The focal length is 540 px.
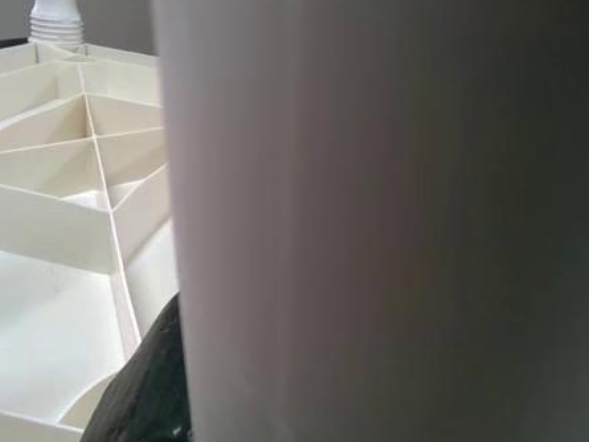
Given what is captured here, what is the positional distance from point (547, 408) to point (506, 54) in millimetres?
46

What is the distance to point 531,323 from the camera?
6.6 centimetres

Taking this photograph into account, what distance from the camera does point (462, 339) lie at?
0.221ft

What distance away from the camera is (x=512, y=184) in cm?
6.0

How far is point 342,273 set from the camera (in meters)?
0.068

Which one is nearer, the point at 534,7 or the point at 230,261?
the point at 534,7

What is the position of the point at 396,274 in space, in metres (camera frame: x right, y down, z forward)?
(0.012, 0.007, 0.066)

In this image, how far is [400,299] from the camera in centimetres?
6.7

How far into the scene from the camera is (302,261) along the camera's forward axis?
69 mm

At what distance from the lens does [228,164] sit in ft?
0.237

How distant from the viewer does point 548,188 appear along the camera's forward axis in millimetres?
60

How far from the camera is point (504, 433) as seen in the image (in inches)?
2.85

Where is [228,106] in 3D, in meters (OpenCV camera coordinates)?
(-0.009, -0.015, 0.070)

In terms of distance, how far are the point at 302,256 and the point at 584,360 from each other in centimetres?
3.8

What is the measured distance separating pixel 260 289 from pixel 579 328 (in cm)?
4.1

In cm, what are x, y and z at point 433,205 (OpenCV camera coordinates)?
(1.6, -0.2, 6.2)

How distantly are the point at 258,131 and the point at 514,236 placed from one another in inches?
1.31
